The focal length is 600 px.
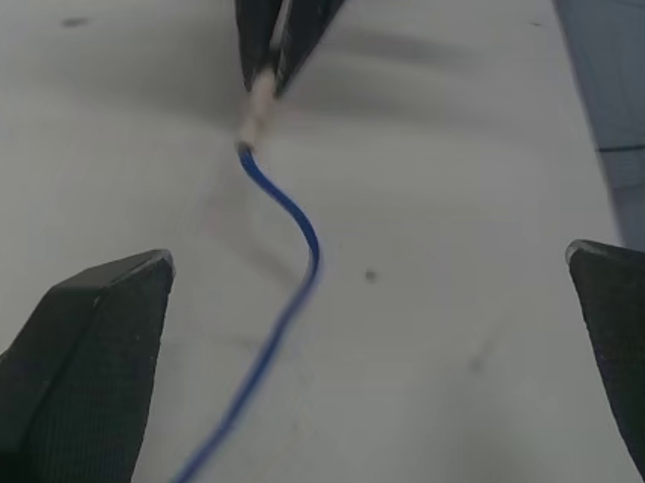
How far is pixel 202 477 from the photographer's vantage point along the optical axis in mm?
117

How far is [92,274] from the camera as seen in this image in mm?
87

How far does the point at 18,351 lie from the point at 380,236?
0.100m

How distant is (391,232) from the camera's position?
0.505 feet

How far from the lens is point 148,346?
92 mm

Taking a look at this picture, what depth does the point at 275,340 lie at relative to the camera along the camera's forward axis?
0.134 meters

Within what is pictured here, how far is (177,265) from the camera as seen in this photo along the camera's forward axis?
5.50 inches

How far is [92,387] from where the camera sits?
6.9 cm

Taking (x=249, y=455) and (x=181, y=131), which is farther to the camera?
(x=181, y=131)

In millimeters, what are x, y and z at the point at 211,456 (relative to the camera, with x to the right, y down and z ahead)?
(-22, 42, 119)

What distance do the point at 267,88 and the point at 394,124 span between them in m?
0.043

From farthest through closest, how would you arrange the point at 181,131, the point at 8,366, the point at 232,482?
the point at 181,131, the point at 232,482, the point at 8,366

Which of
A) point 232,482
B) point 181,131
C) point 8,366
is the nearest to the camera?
point 8,366

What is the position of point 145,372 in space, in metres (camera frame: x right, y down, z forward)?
(-0.026, 0.019, 0.089)

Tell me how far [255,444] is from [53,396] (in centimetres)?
6.7

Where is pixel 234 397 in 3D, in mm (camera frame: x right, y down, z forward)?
(-18, 33, 126)

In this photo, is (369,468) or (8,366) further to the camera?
(369,468)

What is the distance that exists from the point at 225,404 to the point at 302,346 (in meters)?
0.021

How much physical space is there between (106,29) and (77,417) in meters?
0.145

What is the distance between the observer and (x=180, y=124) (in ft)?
0.527

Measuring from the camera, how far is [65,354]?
0.212ft

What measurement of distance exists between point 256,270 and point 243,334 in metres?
0.017

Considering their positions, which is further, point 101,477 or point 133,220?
point 133,220
